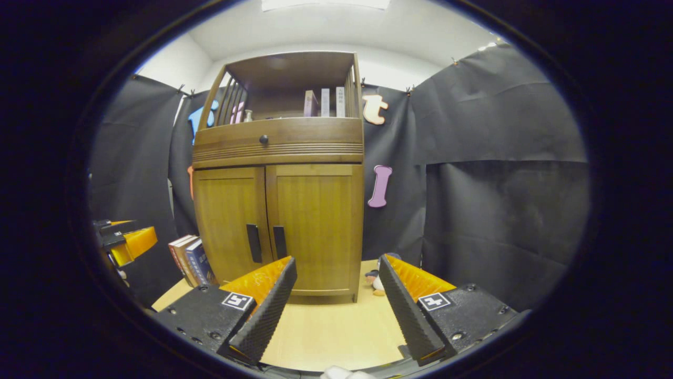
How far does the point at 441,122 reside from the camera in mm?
814

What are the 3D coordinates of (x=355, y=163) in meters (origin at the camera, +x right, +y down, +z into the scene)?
(0.052, -0.101, 0.488)

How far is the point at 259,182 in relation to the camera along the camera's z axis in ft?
1.502

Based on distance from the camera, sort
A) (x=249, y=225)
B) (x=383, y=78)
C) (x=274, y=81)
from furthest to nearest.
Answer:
(x=383, y=78), (x=274, y=81), (x=249, y=225)

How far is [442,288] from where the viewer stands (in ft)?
0.255

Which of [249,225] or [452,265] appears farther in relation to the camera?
[452,265]

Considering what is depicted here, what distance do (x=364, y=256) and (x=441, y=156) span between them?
3.094 ft

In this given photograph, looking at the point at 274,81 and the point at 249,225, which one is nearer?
the point at 249,225

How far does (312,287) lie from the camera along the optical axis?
0.529 m

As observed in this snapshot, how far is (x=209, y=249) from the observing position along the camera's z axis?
45.4 cm

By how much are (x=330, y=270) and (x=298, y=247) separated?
0.147 metres

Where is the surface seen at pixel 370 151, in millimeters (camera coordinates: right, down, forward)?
(223, -318, 1068)

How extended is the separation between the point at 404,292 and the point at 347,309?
2.141 feet

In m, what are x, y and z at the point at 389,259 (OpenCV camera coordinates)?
(0.048, 0.070, 0.140)

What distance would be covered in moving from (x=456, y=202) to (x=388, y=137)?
678 millimetres

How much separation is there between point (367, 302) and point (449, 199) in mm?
763

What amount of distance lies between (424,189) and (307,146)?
103.6cm

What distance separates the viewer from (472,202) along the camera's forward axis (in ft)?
2.110

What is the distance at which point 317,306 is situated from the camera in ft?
1.791

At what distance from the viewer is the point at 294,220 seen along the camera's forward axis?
481mm

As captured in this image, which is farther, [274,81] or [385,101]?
[385,101]

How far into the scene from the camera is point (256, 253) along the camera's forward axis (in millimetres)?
441

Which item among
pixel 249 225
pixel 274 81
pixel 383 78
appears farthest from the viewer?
pixel 383 78
